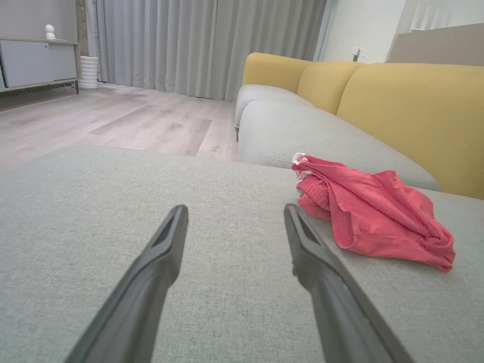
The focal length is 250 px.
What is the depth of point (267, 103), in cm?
138.7
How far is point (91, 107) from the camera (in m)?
2.16
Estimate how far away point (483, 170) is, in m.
0.65
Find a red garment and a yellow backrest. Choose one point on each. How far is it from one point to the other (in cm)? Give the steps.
Red garment: at (378, 212), depth ~ 27.2 cm
Yellow backrest: at (464, 116), depth ~ 71.3 cm
Offset across the image ~ 58.6 cm
Depth offset = 71.3 - 27.2 = 44.1 cm
Total distance = sqrt(offset across the image**2 + depth offset**2) = sqrt(58.6**2 + 44.1**2) = 73.3 cm
